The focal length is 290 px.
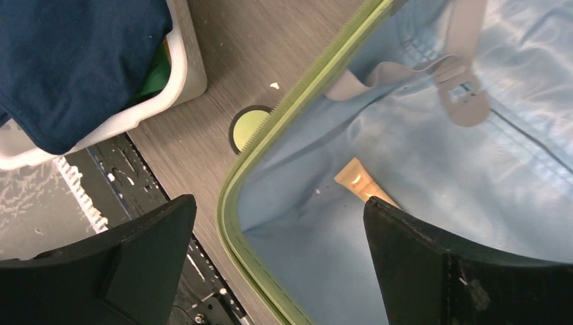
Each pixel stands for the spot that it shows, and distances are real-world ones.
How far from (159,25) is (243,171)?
128 millimetres

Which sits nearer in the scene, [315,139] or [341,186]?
[315,139]

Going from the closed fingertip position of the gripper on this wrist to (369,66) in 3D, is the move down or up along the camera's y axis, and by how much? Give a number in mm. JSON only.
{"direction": "up", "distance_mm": 93}

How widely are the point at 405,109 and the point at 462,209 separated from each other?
3.97 inches

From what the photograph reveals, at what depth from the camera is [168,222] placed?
0.383ft

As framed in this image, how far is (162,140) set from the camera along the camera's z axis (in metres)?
0.37

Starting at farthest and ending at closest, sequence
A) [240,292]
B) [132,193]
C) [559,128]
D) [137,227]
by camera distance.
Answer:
[132,193]
[240,292]
[559,128]
[137,227]

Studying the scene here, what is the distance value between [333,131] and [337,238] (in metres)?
0.11

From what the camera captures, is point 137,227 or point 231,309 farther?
point 231,309

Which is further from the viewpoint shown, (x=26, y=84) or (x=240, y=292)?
(x=240, y=292)

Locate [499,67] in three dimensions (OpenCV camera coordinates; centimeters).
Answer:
(18.0, -8.2, 24.0)

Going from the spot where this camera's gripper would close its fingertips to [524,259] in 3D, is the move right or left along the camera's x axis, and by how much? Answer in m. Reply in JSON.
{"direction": "right", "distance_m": 0.063}

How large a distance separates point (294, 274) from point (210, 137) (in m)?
0.19

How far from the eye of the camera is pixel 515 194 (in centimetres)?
24.5

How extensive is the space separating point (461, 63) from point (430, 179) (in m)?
0.10

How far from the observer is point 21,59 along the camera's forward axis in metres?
0.24

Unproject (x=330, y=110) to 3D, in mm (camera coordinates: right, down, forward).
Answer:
(36, -42, 220)

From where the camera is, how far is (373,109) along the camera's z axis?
273 mm

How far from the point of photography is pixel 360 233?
0.937ft

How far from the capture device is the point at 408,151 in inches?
10.32

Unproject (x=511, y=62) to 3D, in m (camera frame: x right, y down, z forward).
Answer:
(0.188, -0.085, 0.237)

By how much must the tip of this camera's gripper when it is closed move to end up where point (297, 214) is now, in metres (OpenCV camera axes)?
(0.018, 0.031, 0.149)

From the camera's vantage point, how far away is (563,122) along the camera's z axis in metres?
0.23

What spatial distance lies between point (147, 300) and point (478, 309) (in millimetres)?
97

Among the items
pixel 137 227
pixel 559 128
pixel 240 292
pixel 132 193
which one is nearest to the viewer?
pixel 137 227

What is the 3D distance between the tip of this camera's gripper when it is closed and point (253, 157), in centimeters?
5.9

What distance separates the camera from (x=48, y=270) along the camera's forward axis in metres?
0.06
